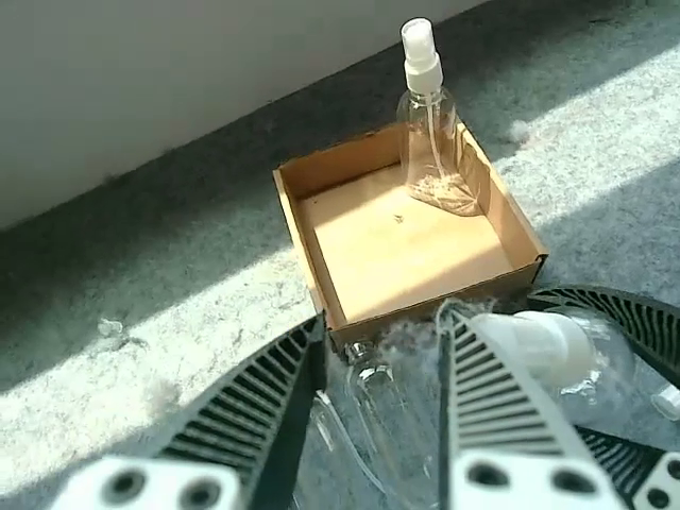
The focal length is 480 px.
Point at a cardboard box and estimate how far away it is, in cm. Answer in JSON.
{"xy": [384, 254], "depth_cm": 37.3}
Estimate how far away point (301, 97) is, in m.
0.49
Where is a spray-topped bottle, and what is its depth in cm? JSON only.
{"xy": [426, 112], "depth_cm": 32.8}
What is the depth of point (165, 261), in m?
0.40
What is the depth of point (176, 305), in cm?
38.0
